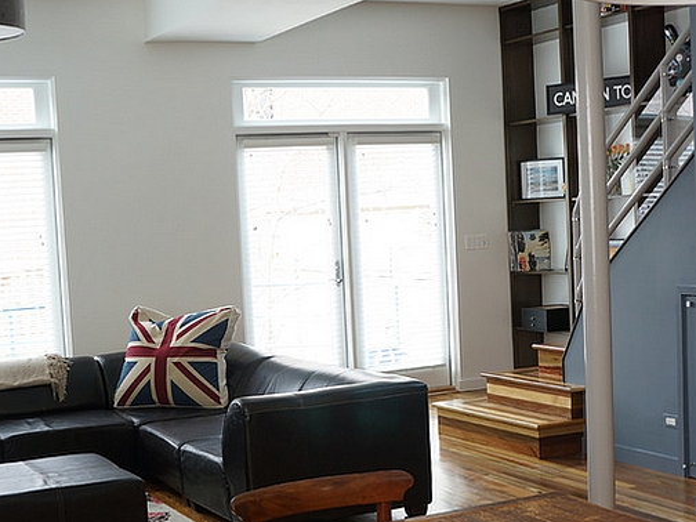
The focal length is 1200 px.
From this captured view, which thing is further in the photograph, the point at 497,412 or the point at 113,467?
the point at 497,412

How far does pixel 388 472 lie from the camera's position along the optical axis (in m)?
3.00

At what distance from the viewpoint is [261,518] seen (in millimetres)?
2857

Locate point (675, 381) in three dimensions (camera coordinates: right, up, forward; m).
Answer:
(1.73, -0.64, 6.25)

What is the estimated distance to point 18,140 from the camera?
26.6 feet

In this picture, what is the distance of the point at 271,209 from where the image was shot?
353 inches

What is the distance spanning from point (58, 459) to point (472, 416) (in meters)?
2.74

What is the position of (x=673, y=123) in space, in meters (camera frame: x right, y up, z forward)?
(1.84, 0.78, 6.76)

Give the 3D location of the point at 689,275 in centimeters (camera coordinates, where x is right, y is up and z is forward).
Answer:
(177, -7, 614)

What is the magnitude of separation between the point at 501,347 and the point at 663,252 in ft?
11.1

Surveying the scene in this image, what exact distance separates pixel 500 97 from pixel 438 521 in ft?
23.3

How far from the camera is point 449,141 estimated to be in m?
9.40

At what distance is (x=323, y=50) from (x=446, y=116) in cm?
114

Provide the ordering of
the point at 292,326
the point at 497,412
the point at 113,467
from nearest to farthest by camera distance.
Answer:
the point at 113,467 < the point at 497,412 < the point at 292,326

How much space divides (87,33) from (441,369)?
3.71 m

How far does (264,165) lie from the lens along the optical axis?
8.93 m

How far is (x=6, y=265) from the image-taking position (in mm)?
8109

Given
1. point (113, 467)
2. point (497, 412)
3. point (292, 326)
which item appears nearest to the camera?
point (113, 467)

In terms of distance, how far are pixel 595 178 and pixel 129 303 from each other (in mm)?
4225

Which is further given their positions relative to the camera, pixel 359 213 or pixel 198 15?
pixel 359 213

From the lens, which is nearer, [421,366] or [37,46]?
[37,46]

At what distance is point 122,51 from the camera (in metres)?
8.30

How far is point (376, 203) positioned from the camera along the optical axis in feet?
30.6
